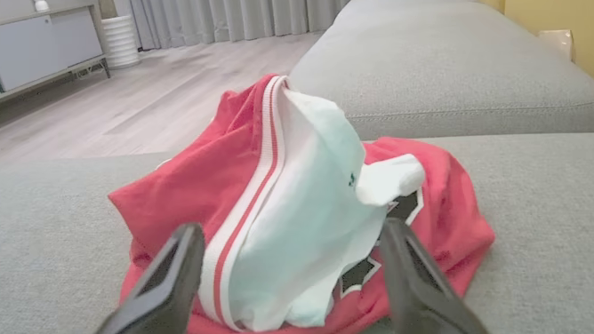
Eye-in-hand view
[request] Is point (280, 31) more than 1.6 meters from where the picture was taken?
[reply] Yep.
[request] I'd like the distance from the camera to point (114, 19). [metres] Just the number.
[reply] 3.30
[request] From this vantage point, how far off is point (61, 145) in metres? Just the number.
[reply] 1.85
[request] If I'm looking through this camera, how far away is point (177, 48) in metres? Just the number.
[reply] 3.99
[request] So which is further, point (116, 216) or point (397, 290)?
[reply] point (116, 216)
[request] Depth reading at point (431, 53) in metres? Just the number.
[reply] 0.81
